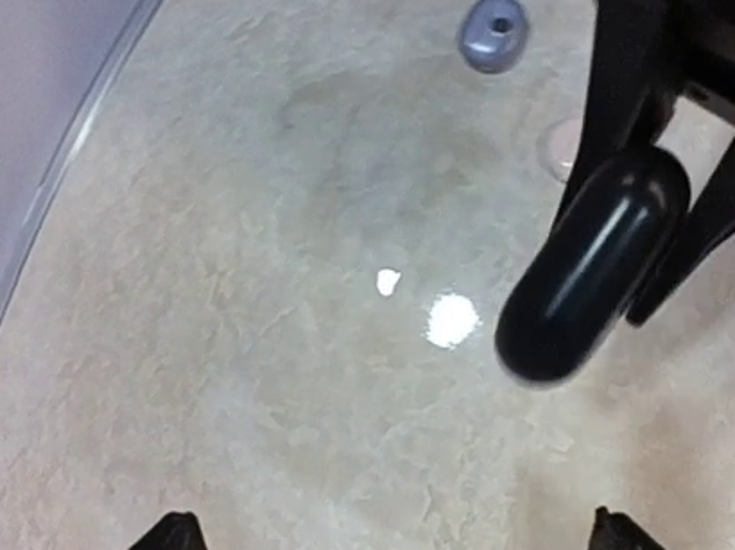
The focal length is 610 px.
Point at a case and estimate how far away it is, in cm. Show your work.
Position in the image: (592, 266)
Endpoints: (549, 235), (634, 293)
Apparent size = √((634 - 549)² + (293 - 235)²) = 103 px
Real size ≈ 2.4 cm
Distance from the camera = focal length · real size / apparent size = 610 · 2.4 / 103 = 14.2 cm
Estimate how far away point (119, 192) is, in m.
0.516
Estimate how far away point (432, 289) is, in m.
0.435
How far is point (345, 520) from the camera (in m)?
0.414
